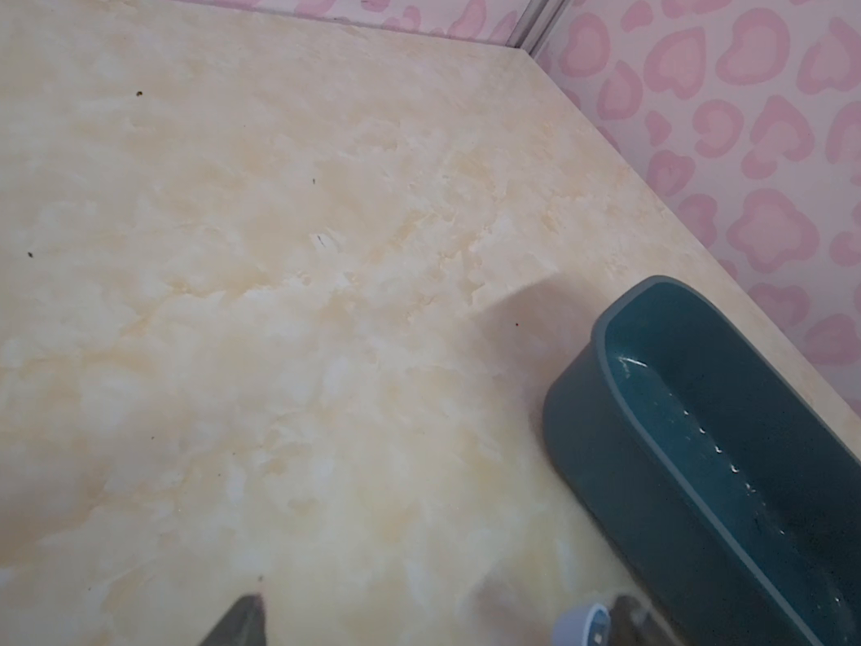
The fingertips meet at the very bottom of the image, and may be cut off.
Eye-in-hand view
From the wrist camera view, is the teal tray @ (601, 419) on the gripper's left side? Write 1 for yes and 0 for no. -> 0
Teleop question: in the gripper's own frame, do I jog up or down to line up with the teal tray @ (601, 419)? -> down
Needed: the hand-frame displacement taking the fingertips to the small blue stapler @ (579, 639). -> right: 56 mm, down: 100 mm, forward: 66 mm
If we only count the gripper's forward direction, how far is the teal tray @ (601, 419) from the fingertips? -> 153 mm
